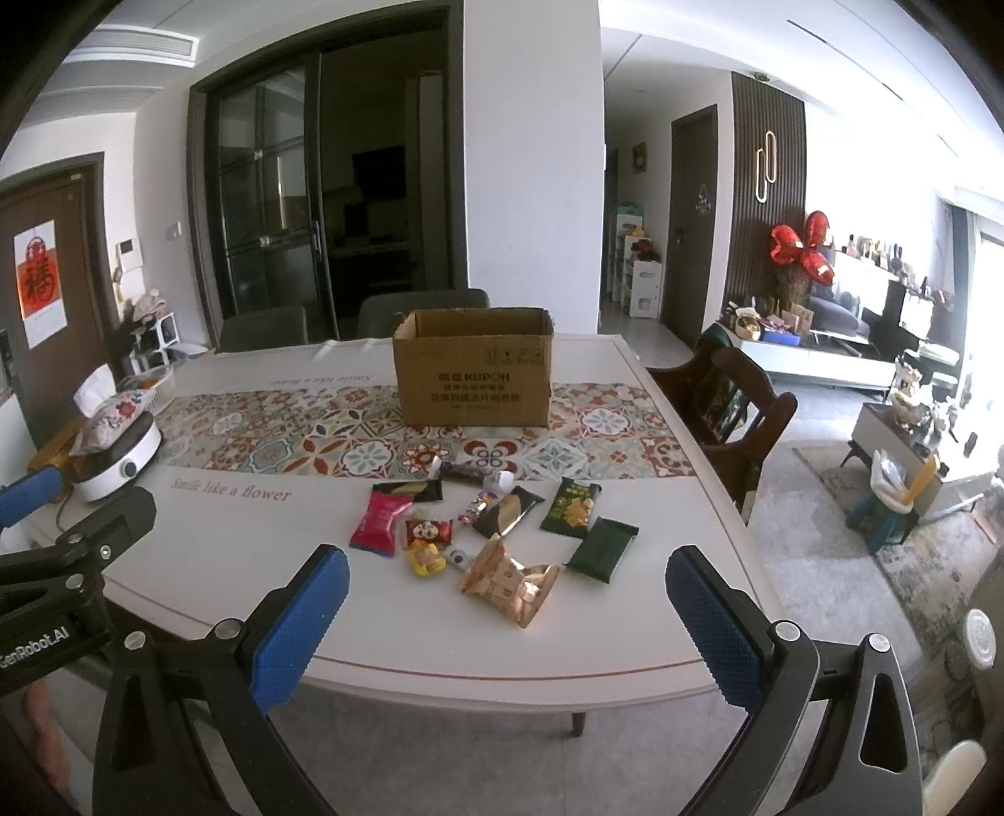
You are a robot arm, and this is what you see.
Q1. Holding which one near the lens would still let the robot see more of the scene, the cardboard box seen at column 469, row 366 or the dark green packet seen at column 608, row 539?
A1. the dark green packet

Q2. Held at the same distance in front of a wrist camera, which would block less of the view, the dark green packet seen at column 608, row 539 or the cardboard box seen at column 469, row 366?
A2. the dark green packet

